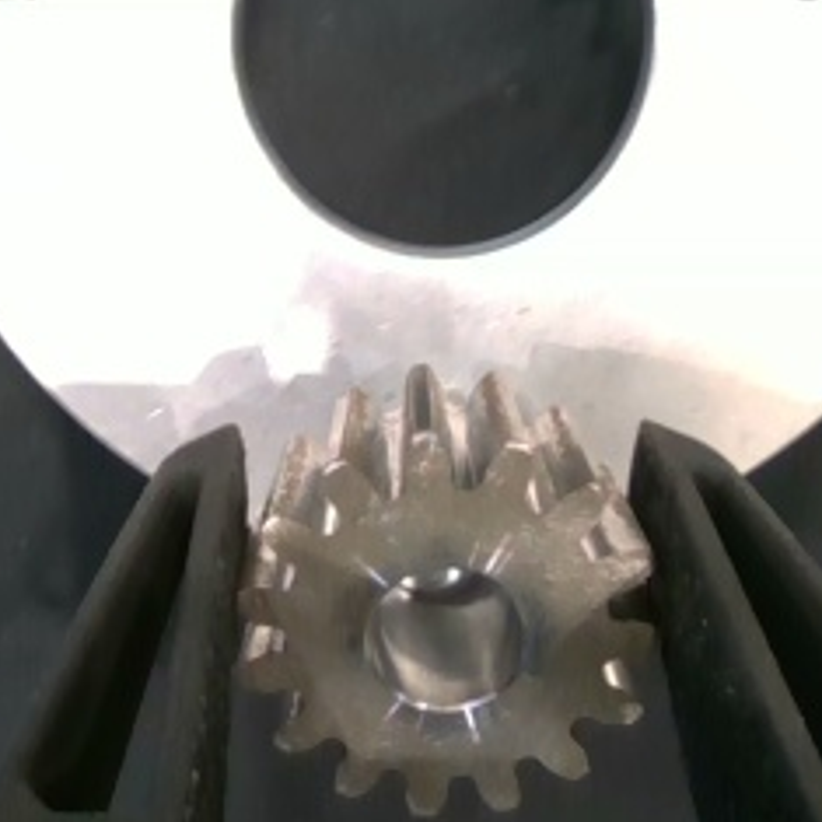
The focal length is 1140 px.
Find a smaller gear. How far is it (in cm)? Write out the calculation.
Pixel: (445, 641)
Edge pixels: (447, 397), (447, 785)
Size in the image = 785 - 397 = 388 px
Actual size ~ 3.9 cm
Depth = focal length * actual size / size in the image = 1140 * 3.9 / 388 = 11.5 cm
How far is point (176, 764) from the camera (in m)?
0.079
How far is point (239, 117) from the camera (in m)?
0.142
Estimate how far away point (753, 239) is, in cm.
14.1
